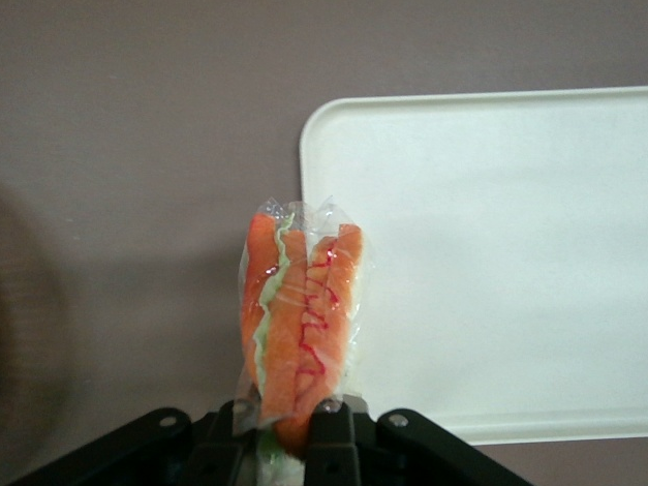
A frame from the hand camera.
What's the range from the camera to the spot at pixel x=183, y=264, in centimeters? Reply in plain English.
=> 31 centimetres or so.
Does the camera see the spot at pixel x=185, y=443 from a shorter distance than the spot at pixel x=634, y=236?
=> yes
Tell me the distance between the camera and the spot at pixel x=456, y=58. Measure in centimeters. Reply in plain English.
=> Estimated at 29 centimetres.
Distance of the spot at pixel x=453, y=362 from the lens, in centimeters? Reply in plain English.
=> Estimated at 31 centimetres.
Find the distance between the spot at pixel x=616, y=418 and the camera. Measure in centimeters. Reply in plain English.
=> Close to 32 centimetres.
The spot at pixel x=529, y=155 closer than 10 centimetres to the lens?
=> no
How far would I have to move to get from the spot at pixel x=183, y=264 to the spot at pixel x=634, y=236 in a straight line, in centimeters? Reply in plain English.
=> About 35 centimetres apart.
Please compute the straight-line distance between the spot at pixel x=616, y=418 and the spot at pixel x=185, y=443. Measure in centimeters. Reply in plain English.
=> About 36 centimetres.
